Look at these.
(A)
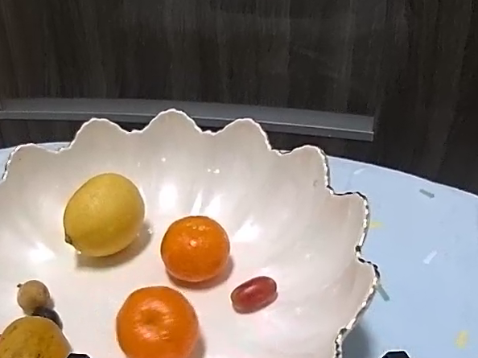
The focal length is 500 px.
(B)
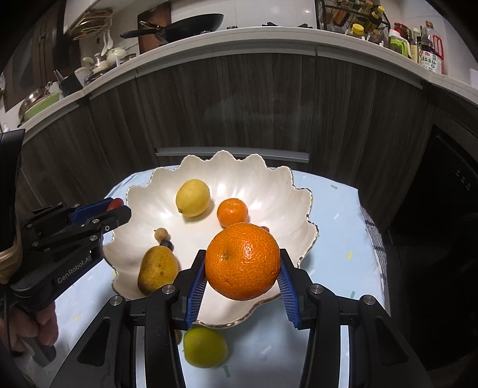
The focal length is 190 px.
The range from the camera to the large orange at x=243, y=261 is 9 cm.
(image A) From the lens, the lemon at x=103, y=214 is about 32 cm away.
